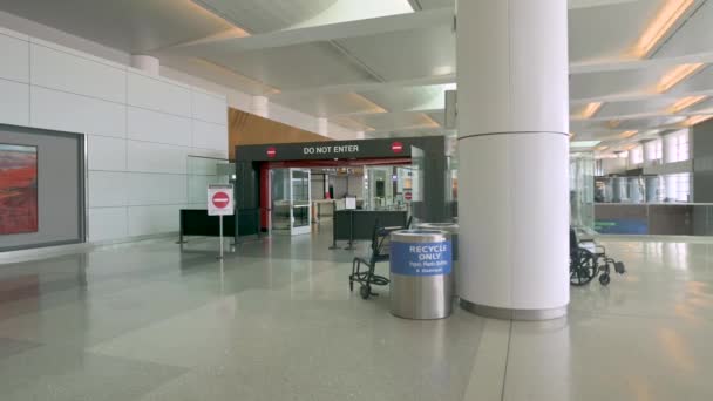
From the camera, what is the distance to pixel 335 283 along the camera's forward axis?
6188mm

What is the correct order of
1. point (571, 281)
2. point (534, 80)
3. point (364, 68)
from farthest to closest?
point (364, 68) → point (571, 281) → point (534, 80)

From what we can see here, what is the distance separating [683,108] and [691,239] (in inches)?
568

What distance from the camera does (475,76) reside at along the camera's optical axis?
4504 millimetres

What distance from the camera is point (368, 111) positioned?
2212 cm

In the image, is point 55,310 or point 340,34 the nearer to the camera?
point 55,310

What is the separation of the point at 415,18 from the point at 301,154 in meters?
4.10

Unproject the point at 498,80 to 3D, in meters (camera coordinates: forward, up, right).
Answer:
(4.36, 1.15, 1.37)

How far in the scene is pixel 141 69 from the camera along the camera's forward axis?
11.9 m

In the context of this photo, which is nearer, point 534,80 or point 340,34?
point 534,80

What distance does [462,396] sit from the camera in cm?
270

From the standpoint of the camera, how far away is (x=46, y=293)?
222 inches

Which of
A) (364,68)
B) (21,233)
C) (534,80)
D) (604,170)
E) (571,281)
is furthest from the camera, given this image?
(604,170)

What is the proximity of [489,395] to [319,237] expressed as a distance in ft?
33.7

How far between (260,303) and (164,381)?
213 centimetres

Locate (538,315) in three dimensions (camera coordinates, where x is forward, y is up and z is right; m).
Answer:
(4.29, -1.09, 1.72)

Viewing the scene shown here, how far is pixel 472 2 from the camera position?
4.50m

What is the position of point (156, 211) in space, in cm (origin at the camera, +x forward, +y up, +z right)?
(1207, -30, -530)

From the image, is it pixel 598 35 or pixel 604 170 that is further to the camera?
pixel 604 170

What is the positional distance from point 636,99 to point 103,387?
69.6 feet

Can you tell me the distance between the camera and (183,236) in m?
12.0

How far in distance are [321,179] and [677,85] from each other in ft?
57.8

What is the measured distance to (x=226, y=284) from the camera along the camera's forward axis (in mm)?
6137
